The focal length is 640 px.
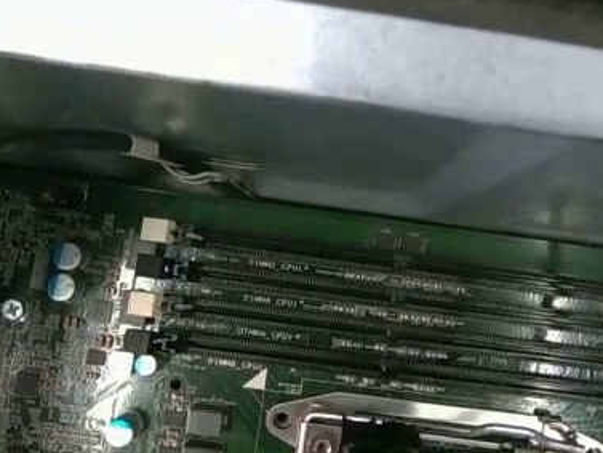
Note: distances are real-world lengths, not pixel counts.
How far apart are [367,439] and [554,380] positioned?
75 millimetres

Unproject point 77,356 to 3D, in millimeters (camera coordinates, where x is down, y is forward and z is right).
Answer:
(38, 193, -66)

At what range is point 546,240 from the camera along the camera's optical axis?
0.191m

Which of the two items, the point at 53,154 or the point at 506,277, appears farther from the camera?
the point at 506,277

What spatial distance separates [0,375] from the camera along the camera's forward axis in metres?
0.192

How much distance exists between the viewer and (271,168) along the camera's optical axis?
0.523 ft

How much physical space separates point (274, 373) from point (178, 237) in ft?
0.163

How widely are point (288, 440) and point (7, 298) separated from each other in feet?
0.308

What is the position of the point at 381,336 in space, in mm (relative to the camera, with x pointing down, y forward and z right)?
(33, 190, 24)

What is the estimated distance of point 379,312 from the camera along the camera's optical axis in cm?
19.1

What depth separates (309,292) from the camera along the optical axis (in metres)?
0.192

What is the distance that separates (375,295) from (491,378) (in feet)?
0.142

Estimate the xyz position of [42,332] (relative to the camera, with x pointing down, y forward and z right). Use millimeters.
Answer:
(31, 193, -77)

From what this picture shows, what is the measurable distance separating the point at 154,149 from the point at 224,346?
67 mm

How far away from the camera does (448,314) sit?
19.1cm

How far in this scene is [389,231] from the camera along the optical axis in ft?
0.631

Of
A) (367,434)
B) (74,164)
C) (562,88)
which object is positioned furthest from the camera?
(74,164)

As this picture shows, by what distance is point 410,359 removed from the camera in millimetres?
190

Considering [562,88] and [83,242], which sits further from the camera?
[83,242]

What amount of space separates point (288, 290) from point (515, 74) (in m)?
0.151

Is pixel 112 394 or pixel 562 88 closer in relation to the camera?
pixel 562 88

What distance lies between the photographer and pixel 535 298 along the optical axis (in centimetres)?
19.1

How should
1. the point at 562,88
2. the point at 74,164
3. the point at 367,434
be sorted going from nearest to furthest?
the point at 562,88, the point at 367,434, the point at 74,164
